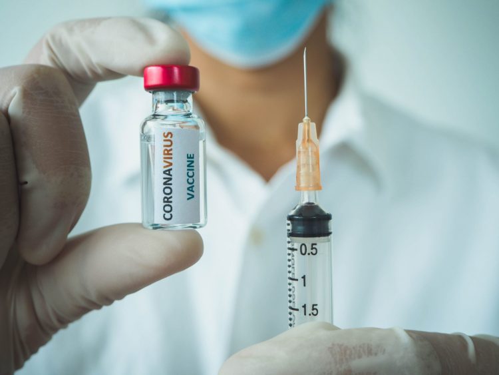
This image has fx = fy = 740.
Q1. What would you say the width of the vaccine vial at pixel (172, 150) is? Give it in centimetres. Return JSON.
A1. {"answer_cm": 1.5}

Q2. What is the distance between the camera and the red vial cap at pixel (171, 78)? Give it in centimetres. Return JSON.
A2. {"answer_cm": 17.0}

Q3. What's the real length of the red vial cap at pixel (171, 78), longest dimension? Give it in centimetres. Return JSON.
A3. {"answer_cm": 1.3}

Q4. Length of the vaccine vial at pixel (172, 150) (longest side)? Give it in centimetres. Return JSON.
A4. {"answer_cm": 3.8}

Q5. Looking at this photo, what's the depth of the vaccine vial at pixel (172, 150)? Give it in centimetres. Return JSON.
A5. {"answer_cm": 16.9}

